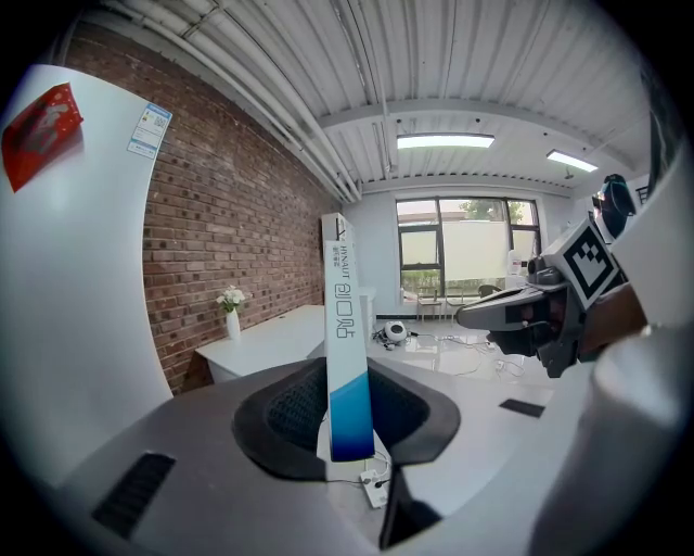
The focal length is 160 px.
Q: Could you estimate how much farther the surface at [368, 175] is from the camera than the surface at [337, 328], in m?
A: 2.76 metres
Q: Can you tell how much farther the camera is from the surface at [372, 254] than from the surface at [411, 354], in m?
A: 1.41 metres
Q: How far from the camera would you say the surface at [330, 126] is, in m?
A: 1.39 metres
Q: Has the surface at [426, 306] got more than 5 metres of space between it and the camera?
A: No
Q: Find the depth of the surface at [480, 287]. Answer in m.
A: 2.59 metres
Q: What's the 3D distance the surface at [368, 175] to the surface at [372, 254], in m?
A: 1.58 metres
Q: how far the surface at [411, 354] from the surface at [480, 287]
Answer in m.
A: 2.07 metres
